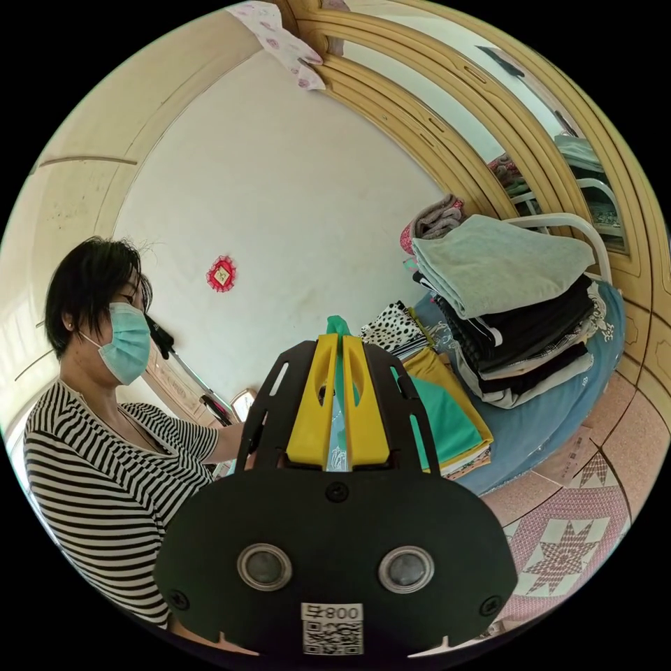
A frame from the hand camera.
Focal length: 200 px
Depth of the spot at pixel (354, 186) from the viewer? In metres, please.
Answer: 1.47 m
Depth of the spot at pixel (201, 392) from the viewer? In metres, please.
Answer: 2.56 m
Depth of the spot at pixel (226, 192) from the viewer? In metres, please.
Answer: 1.51 m
